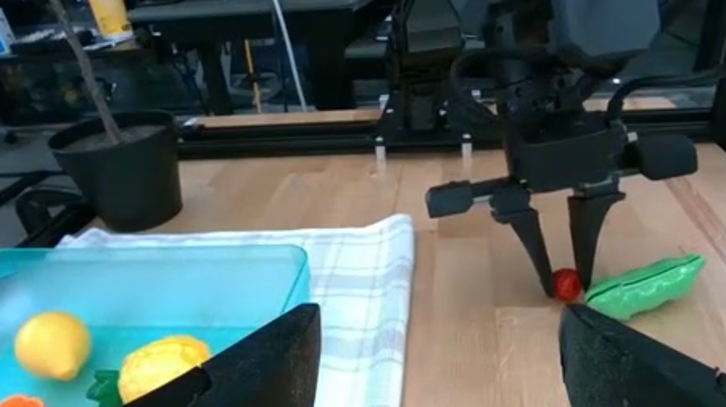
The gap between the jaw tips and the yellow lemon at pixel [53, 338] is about 0.33m.
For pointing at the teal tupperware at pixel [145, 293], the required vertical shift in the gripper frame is down.
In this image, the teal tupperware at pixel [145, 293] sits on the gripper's left.
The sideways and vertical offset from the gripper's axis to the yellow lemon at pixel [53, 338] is 0.23m to the left and 0.12m down.
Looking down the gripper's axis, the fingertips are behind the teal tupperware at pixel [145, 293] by 0.25m.
